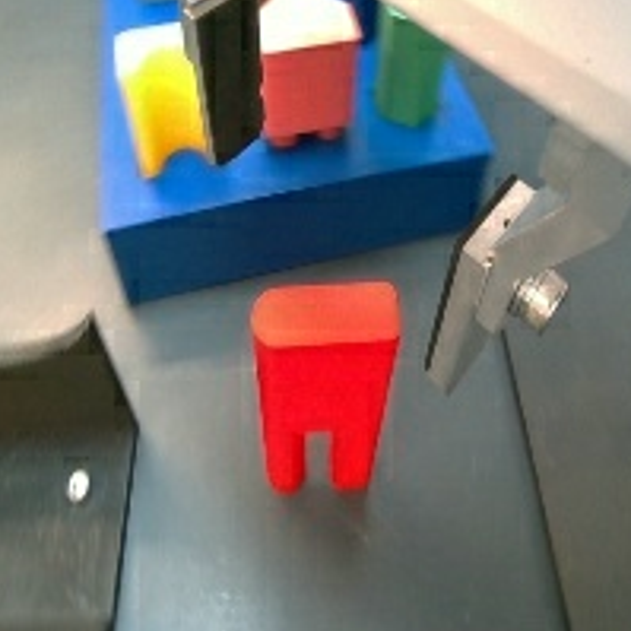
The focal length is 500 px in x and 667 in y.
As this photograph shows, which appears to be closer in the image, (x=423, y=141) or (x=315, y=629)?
(x=315, y=629)

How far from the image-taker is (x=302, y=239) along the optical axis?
30.3cm

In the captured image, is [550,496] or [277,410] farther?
[550,496]

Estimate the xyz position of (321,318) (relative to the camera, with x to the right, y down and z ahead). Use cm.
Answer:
(0.2, 0.1, 17.5)

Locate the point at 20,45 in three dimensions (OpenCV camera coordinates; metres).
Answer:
(-0.256, -0.176, 0.425)

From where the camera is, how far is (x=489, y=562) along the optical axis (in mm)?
237

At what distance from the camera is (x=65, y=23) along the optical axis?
442 mm

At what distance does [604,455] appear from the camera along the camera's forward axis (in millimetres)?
228

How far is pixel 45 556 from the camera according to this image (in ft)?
0.741

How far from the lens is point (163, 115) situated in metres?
0.270

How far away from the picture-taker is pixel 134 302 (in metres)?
0.301

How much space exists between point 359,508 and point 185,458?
3.65 inches

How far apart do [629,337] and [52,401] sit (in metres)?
0.277

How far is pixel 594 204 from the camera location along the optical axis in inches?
3.47

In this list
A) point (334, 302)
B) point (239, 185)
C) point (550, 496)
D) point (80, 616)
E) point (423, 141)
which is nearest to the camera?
point (334, 302)

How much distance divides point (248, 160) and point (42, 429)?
6.15 inches

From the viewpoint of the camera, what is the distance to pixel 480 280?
113 mm

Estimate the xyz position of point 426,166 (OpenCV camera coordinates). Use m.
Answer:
(0.065, -0.065, 0.291)

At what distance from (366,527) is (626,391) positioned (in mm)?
131

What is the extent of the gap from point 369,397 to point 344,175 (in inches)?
4.81

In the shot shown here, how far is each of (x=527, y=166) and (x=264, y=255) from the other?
0.169 meters

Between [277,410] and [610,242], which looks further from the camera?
[610,242]

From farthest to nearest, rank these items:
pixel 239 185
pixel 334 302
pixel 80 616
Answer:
pixel 239 185 > pixel 80 616 > pixel 334 302
